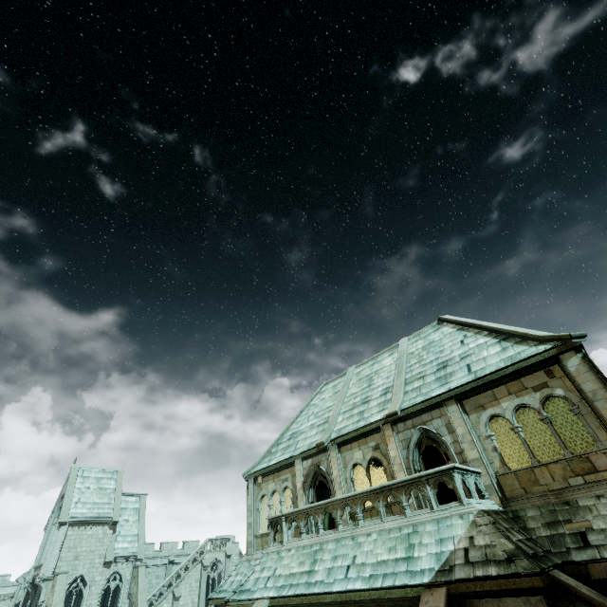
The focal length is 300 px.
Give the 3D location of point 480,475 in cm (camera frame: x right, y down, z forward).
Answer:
(629, 612, 1080)

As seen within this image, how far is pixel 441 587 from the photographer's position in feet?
25.0

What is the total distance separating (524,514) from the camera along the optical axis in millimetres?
9406

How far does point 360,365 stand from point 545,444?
1258cm

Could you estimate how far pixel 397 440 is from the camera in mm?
13484

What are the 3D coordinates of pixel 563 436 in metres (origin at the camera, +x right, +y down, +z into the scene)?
(16.31, 8.35, 19.02)

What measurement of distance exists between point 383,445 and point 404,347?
6732 millimetres

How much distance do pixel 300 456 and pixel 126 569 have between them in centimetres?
2971

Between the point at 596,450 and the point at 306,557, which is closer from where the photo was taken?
the point at 596,450

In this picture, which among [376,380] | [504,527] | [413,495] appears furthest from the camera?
[376,380]

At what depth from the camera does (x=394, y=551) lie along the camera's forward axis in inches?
364

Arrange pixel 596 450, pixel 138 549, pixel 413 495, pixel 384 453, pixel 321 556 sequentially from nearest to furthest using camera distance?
pixel 596 450, pixel 321 556, pixel 413 495, pixel 384 453, pixel 138 549

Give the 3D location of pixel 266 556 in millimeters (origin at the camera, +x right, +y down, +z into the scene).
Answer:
(-1602, 10807, 12977)

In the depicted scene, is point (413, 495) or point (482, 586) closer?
point (482, 586)

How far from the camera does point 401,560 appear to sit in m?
8.87

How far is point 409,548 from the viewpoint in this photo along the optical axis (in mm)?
9008

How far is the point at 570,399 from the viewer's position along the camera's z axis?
10.0m

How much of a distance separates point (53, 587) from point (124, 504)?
9.07 metres

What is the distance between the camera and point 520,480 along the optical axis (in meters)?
10.1

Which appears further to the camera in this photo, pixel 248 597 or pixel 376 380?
pixel 376 380

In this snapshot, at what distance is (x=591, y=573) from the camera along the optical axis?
7.32 metres

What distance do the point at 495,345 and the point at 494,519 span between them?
6.97 meters

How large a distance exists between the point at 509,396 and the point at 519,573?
5.92m
